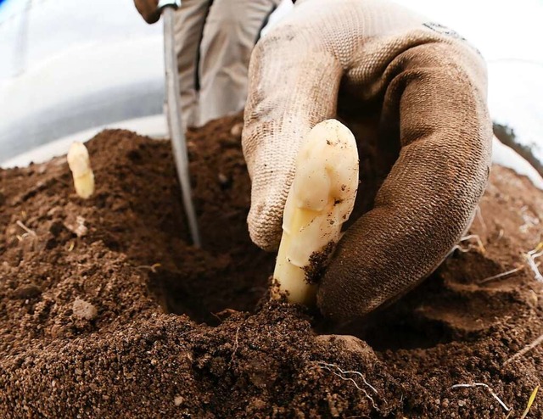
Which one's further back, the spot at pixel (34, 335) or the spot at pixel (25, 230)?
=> the spot at pixel (25, 230)
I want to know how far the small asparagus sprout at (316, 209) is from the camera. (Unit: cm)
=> 25.1 centimeters
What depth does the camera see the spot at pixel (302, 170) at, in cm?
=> 24.2 centimeters
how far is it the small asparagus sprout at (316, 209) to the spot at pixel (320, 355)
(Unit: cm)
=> 5.0 centimeters
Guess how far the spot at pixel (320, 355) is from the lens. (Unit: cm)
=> 24.4 centimeters
